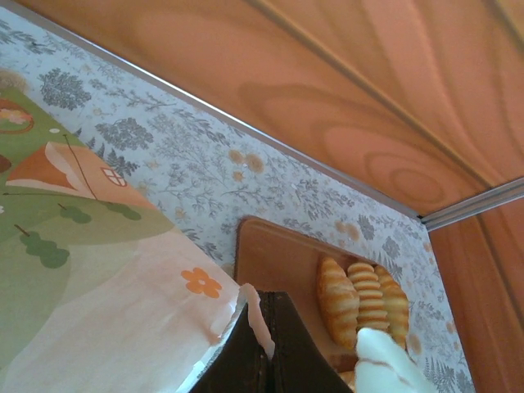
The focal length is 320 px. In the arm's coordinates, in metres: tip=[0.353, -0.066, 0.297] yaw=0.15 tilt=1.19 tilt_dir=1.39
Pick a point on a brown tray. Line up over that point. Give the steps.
Brown tray: pixel (277, 258)
Going straight down, the gripper lands at: (67, 377)
Offset right in the image ≈ 0.242 m
Offset up in the image ≈ 0.177 m
Image right, in the arm's axes = (cos(yaw), sin(yaw)) = (cos(0.15), sin(0.15)) = (0.989, 0.149)
Image up, in the arm's axes = (-sin(yaw), cos(yaw)) = (-0.149, 0.989)
Move = offset right · image right + offset up · image up = 0.242 · (0.989, 0.149) + 0.177 · (-0.149, 0.989) = (0.213, 0.211) m
New position = tip + move = (0.353, -0.066) + (0.213, 0.211) = (0.566, 0.145) m
Length of the move = √(0.213² + 0.211²) = 0.300 m
Lined up before the move (within 0.02 m)? 0.300 ≥ 0.02, so no
